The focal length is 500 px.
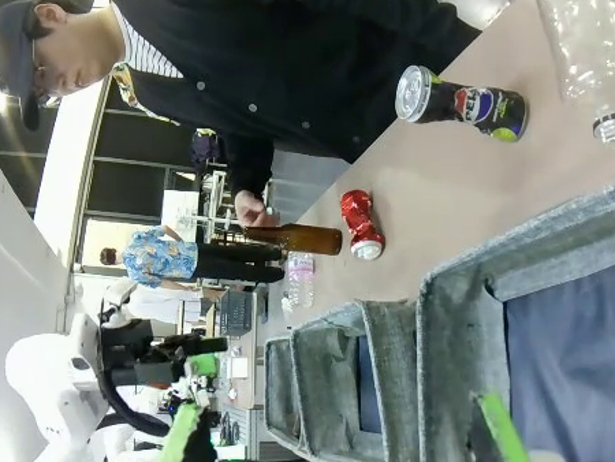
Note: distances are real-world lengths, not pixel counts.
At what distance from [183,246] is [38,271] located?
149.3 centimetres

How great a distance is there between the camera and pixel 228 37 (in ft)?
2.41

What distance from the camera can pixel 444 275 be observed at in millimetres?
457

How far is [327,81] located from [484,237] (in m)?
0.42

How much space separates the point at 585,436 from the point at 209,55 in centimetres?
73.0

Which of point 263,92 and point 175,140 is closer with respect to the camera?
point 263,92

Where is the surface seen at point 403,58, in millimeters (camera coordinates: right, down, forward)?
(162, -300, 802)

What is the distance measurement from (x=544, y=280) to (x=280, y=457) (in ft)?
7.33

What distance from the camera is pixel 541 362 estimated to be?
0.40 m

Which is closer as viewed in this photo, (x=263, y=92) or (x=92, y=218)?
(x=263, y=92)

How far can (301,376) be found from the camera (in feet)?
2.57

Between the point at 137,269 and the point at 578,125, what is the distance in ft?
14.90

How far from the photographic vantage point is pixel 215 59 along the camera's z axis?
760 mm

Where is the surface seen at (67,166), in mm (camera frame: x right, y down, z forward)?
(-2770, -785, 5205)

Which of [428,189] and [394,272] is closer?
[428,189]

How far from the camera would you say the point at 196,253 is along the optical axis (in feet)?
15.53

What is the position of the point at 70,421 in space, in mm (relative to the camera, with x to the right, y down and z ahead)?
(-343, 265, 609)

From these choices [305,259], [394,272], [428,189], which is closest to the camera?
[428,189]

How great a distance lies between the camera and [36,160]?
504.2 centimetres

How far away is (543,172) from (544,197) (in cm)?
2.5

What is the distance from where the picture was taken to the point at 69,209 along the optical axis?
5.16 metres

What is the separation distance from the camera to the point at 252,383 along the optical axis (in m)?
2.31

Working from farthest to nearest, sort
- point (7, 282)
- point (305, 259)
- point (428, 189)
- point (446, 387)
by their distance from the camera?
1. point (7, 282)
2. point (305, 259)
3. point (428, 189)
4. point (446, 387)
